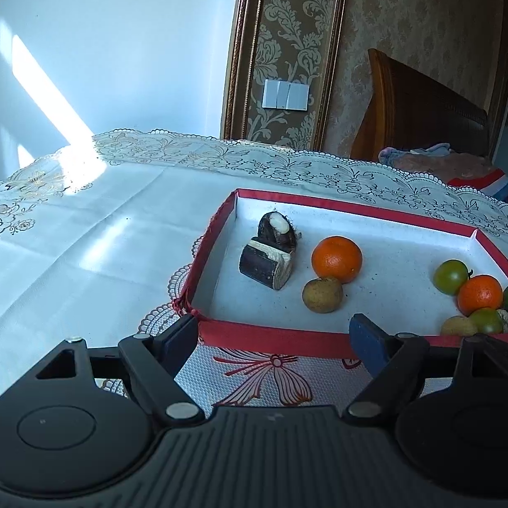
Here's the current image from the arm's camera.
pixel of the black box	Not in frame.
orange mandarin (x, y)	(337, 257)
